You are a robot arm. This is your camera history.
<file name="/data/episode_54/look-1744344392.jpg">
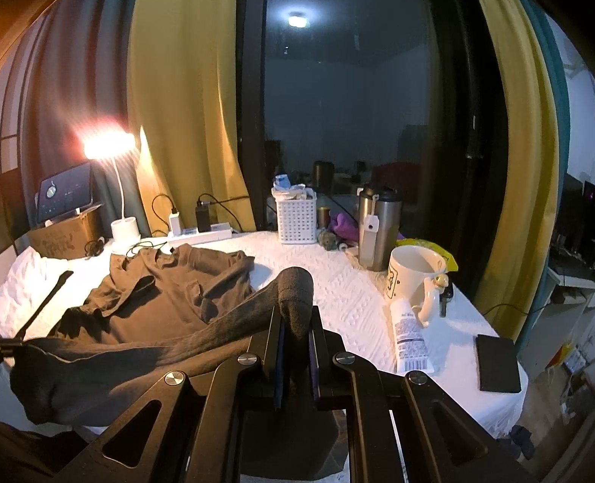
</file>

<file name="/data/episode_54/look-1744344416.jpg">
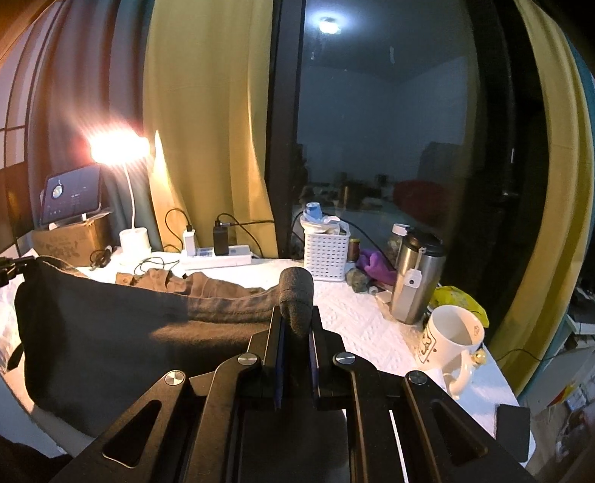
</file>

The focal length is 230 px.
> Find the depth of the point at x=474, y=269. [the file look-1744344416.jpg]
29.0 in
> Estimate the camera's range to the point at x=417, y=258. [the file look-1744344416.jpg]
13.0 in
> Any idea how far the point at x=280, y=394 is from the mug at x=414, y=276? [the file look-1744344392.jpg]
11.8 in
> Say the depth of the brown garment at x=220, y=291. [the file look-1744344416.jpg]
16.5 in
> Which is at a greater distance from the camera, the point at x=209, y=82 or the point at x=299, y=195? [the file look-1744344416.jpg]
The point at x=299, y=195
